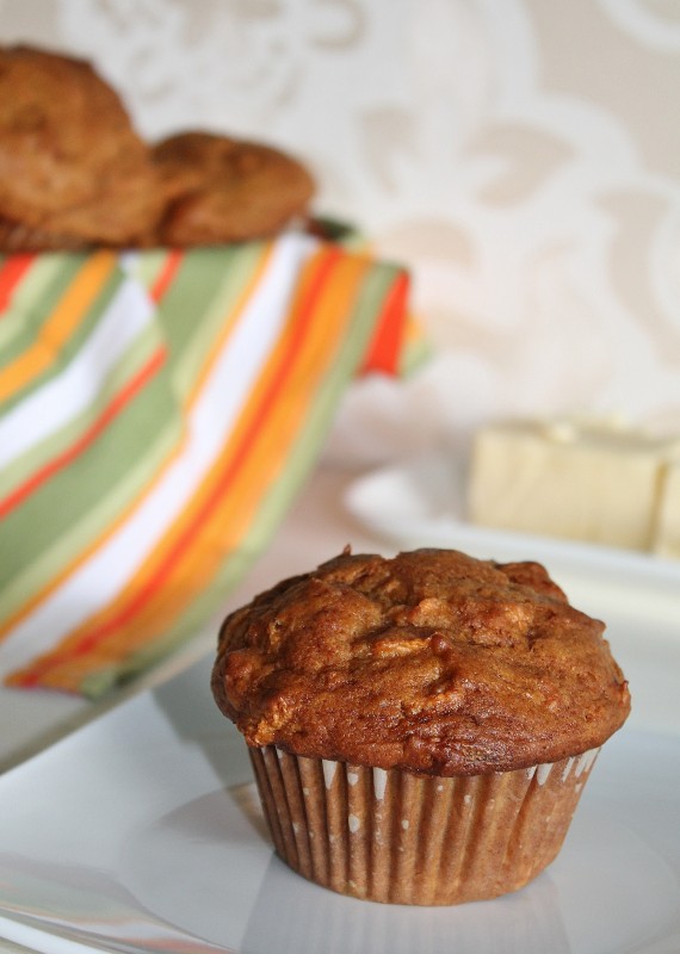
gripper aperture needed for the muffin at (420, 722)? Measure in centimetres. The width across the muffin at (420, 722) works out to 7.7 cm.
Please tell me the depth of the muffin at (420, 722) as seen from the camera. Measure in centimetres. The distance between the lens and the muffin at (420, 722) is 33.2 cm.
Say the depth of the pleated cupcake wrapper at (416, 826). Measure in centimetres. The estimated depth of the pleated cupcake wrapper at (416, 826) from the camera is 34.8 cm.
